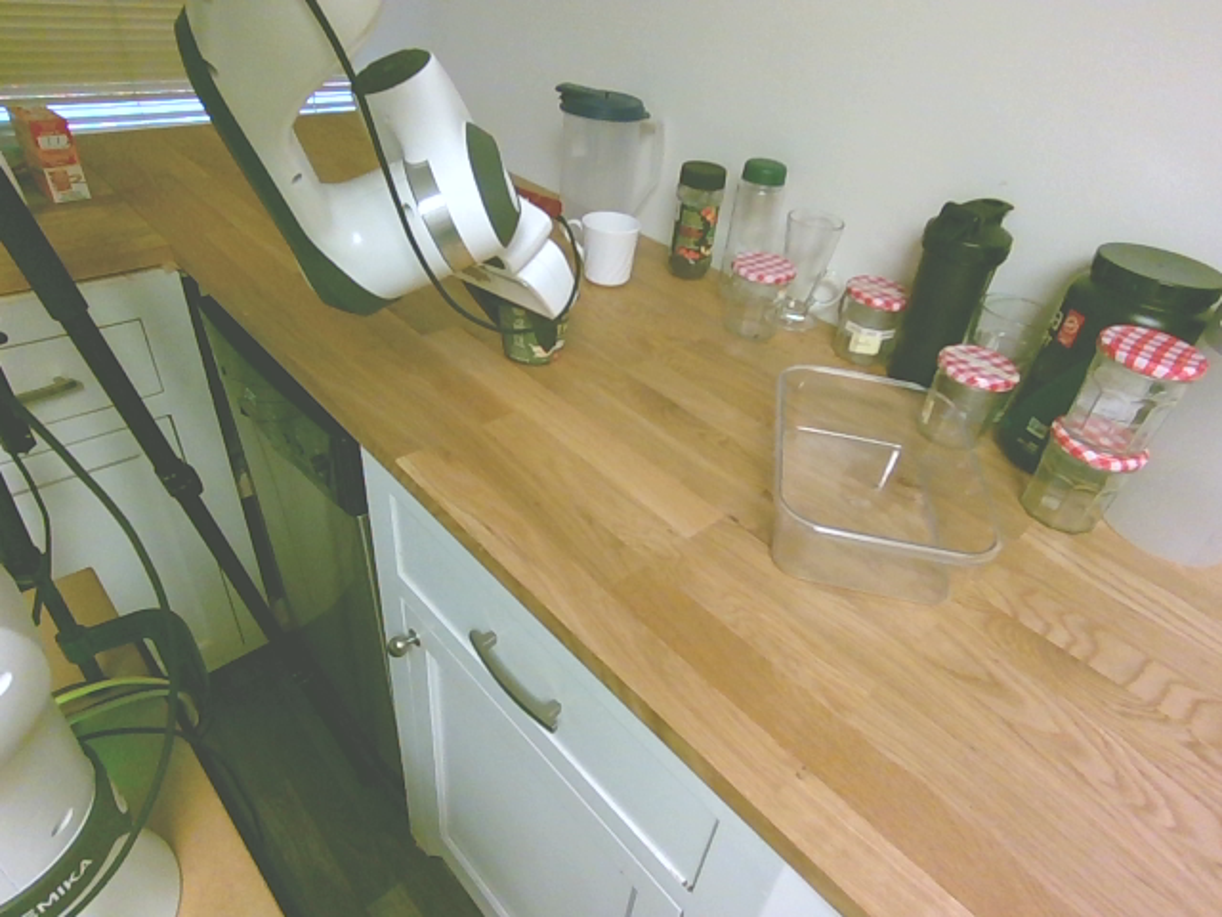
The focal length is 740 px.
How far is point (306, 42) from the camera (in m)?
0.392
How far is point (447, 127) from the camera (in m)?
0.568
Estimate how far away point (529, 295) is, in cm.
74.0
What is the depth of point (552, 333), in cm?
84.8
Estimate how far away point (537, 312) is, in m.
0.788
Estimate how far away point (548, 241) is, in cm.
70.4
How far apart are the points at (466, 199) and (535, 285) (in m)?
0.152
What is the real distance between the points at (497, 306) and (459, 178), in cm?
31.6
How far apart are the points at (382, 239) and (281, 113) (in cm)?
13.2
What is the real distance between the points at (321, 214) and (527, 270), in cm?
20.8
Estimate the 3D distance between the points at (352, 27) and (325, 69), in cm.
3.1
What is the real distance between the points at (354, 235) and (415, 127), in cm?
9.5
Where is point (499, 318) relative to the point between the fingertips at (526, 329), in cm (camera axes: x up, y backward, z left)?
1.4, -0.3, 3.2
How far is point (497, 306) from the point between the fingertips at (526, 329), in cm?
4.2
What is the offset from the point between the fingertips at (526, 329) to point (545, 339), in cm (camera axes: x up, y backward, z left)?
-1.8, 3.9, -2.6
